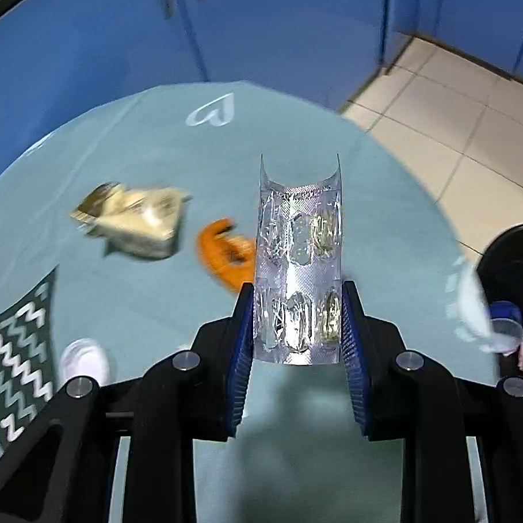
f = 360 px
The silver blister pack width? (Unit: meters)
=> Approximately 0.028 meters.
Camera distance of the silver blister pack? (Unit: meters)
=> Approximately 0.115 meters.
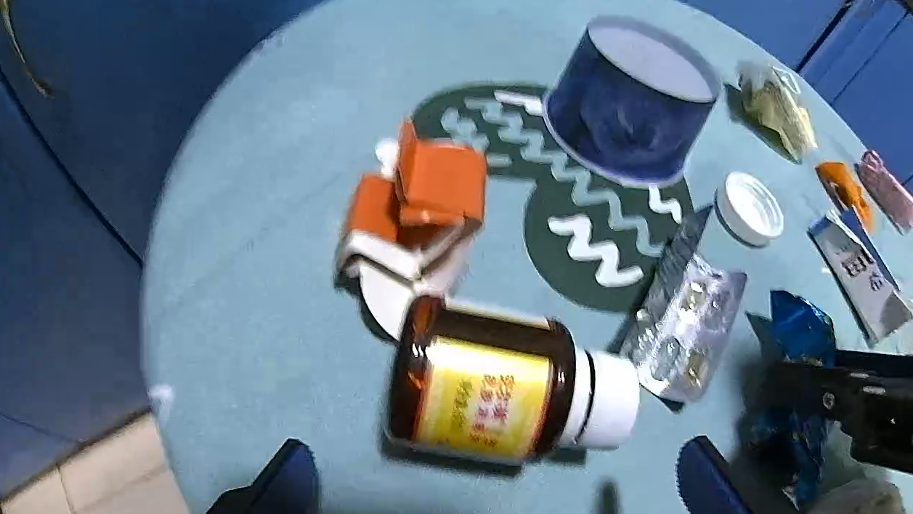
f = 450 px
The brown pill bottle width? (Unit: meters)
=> Approximately 0.041 meters.
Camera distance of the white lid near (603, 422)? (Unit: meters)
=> Approximately 0.126 meters.
